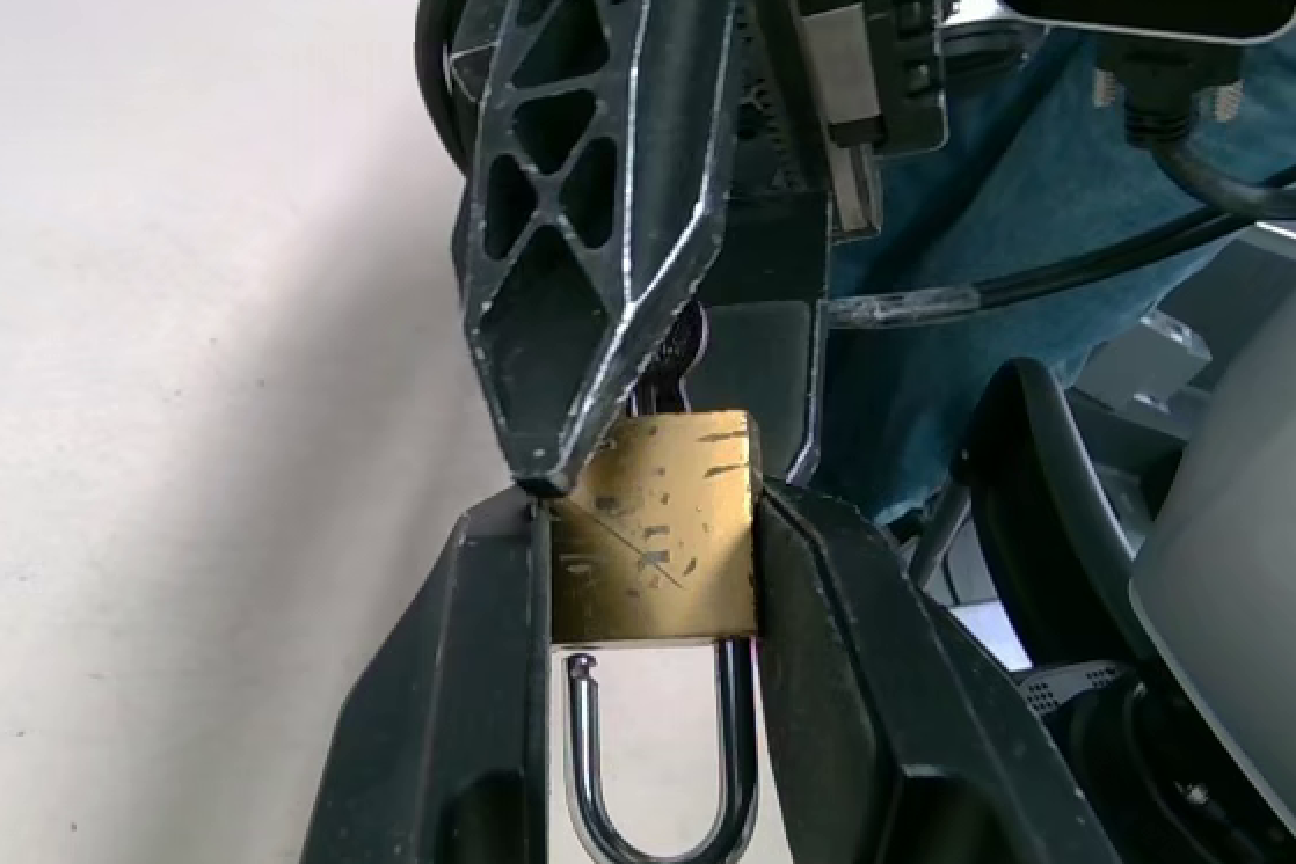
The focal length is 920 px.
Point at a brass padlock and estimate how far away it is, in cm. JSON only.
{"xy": [657, 531], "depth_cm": 9.0}
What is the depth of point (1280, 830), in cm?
25.8
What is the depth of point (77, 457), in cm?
23.6
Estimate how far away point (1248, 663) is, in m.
0.25
